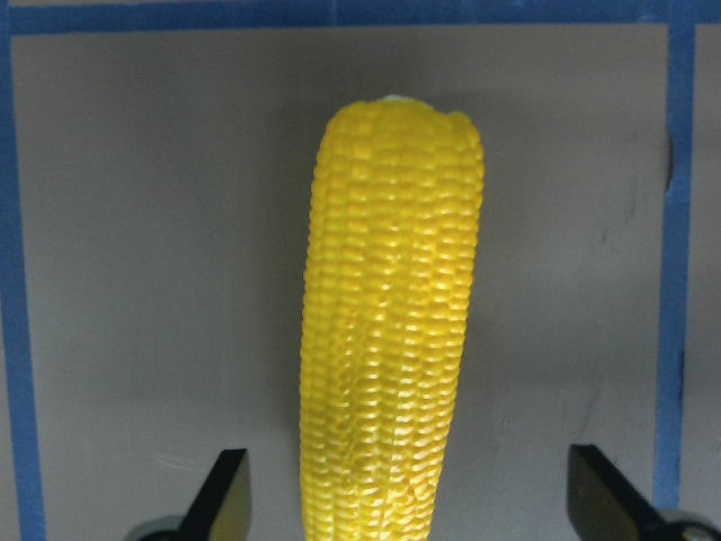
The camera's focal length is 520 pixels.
- pixel (585, 239) vs pixel (370, 375) closest: Pixel (370, 375).
- dist pixel (690, 389) to pixel (585, 239): 6.9 cm.
- pixel (661, 60) depth (from camera): 18.1 cm.
- measured depth of pixel (690, 389): 19.1 cm.
- direct distance pixel (215, 216)–pixel (661, 60): 16.6 cm.
